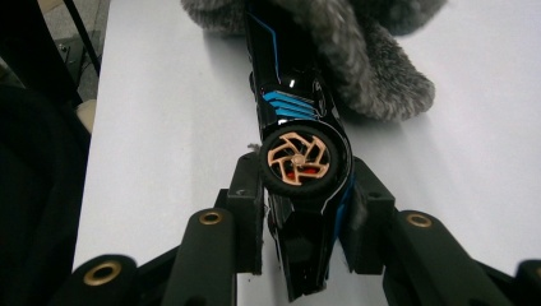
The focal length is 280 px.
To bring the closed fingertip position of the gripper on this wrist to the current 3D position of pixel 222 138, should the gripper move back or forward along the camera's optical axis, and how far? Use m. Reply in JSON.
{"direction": "forward", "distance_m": 0.046}

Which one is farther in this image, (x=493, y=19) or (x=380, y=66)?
(x=493, y=19)

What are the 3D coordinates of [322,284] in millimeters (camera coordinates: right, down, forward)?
(16, 40, 83)

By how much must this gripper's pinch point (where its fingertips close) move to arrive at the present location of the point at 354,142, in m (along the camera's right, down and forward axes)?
(0.038, -0.013, 0.042)

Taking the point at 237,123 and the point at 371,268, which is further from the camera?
the point at 237,123

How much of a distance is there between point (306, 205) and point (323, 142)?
1.9cm

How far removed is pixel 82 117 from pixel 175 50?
15.9 cm

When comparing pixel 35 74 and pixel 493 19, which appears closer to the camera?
pixel 493 19

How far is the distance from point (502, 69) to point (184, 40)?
21.6cm

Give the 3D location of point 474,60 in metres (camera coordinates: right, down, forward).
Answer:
(0.136, -0.062, 0.183)

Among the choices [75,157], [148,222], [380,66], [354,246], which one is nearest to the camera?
[354,246]

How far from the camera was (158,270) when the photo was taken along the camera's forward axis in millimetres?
61

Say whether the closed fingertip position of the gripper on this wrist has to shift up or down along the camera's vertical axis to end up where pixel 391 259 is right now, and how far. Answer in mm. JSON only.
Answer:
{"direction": "down", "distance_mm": 20}

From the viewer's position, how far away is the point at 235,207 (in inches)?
2.83

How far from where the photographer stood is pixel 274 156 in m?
0.081

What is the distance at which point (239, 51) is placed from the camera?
0.194 m

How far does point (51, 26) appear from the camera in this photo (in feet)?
4.271

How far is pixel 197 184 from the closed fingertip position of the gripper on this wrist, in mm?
58

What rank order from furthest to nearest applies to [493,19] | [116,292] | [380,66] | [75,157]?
[75,157] > [493,19] > [380,66] > [116,292]

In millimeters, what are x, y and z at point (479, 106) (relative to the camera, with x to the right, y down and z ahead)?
(125, -28, 164)

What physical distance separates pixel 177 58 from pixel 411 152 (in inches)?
6.38

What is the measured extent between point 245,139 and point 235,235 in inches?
3.77

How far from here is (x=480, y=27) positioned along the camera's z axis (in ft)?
0.654

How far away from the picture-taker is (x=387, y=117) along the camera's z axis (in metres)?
0.145

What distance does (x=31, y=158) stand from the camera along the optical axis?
227 mm

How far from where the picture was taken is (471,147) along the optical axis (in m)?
0.151

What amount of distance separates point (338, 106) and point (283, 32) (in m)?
0.072
